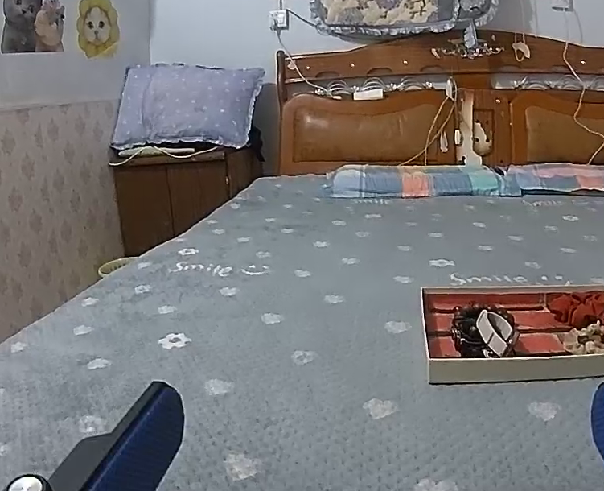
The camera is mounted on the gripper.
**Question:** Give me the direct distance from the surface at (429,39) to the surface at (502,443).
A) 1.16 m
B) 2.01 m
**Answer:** B

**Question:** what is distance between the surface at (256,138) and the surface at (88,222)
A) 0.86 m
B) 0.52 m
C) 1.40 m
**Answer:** A

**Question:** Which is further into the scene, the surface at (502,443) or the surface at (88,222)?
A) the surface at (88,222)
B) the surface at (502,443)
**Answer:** A

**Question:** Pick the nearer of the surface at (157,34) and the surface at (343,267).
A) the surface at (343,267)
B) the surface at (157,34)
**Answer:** A

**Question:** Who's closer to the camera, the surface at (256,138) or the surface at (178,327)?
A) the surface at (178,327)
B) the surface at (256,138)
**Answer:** A

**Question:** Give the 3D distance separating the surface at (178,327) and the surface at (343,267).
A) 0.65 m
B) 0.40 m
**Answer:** B

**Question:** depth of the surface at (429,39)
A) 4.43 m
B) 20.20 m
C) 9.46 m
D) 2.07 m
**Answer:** D

